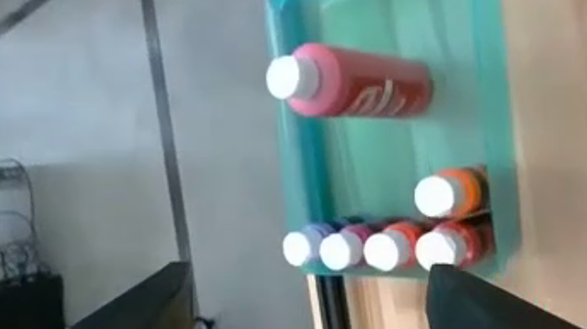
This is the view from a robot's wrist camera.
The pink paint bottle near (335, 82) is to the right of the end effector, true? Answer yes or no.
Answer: Yes.
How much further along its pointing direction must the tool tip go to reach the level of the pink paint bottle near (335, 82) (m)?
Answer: About 0.269 m.
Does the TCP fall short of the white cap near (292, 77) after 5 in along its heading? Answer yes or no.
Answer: Yes.
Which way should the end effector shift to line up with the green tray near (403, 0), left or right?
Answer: I'm going with right.
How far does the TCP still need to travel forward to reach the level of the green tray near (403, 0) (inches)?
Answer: It's 15.8 in.
